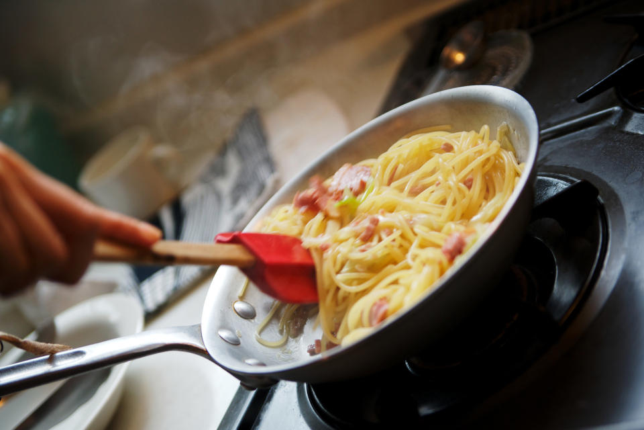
Question: I want the one farther from the camera, pixel (x=221, y=11) or the striped dish towel.
Answer: Pixel (x=221, y=11).

Question: What's the camera's distance to the spaghetti? (Unit: centimeters)
Answer: About 50.1cm.

Question: The ceramic cup: less than 170cm from camera?
Answer: Yes.

Question: Between pixel (x=161, y=312) and the red silicone spatula, what's closest to the camera?
Answer: The red silicone spatula.

Question: How much further away from here is pixel (x=590, y=121) than the wooden spatula handle located at (x=174, y=254)? (Unit: centimeters)
Answer: About 12.6cm.

